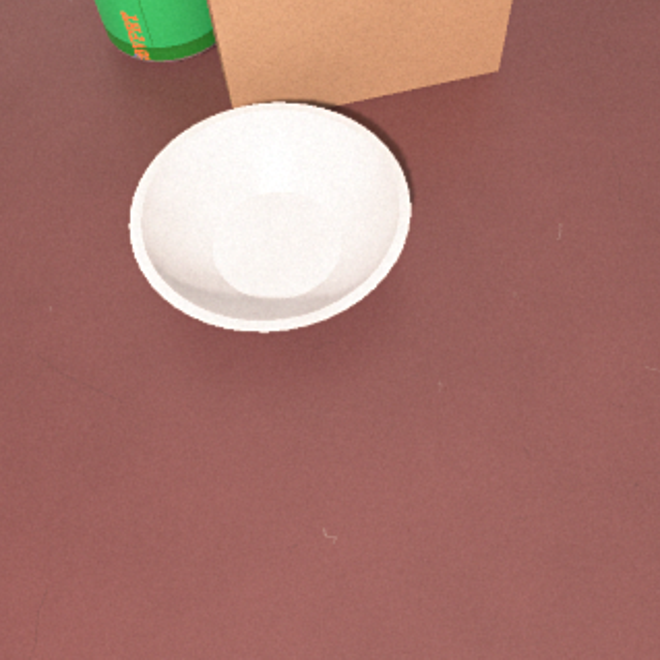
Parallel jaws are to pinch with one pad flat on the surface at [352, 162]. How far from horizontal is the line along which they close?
Around 40 degrees

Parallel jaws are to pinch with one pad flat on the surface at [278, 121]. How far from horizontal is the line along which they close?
Around 34 degrees

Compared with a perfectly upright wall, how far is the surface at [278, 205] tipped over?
Around 90 degrees

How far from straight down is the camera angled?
Around 27 degrees

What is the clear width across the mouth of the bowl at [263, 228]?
Around 3.2 in

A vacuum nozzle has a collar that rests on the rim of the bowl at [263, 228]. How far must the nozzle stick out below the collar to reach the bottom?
Around 0.8 in

